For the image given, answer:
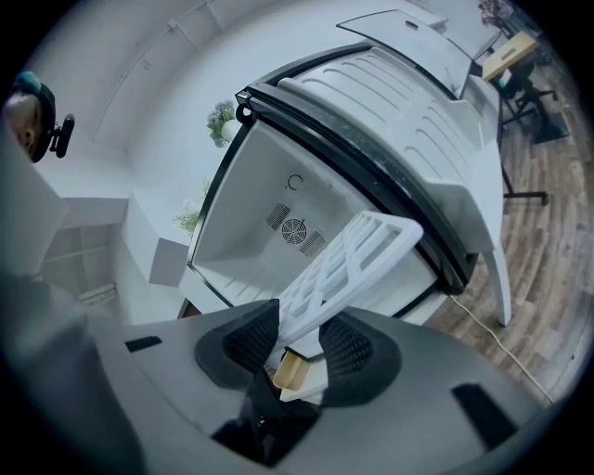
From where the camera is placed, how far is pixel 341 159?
0.143 m

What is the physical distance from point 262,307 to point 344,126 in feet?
0.617

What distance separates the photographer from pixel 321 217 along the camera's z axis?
403mm

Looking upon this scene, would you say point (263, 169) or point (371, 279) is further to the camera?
point (263, 169)

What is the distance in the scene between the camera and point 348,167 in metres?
0.145

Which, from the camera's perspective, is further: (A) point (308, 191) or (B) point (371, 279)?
(A) point (308, 191)

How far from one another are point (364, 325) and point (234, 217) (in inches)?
13.50

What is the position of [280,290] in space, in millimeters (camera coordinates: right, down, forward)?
(-54, 182, 439)

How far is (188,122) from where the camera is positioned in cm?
59.8

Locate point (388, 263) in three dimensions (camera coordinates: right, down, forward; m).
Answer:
(0.050, 0.015, 0.068)

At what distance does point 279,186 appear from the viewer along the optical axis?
0.397 meters

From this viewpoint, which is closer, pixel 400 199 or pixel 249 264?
pixel 400 199

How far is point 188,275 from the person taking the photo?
0.733m

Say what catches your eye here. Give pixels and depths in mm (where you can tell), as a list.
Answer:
- fridge (278, 223): 442 mm
- shelf (348, 264)

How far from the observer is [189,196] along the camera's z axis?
675mm

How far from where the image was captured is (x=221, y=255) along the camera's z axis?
385 millimetres

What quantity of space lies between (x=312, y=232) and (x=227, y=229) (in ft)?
0.788

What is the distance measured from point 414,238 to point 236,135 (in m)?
0.272
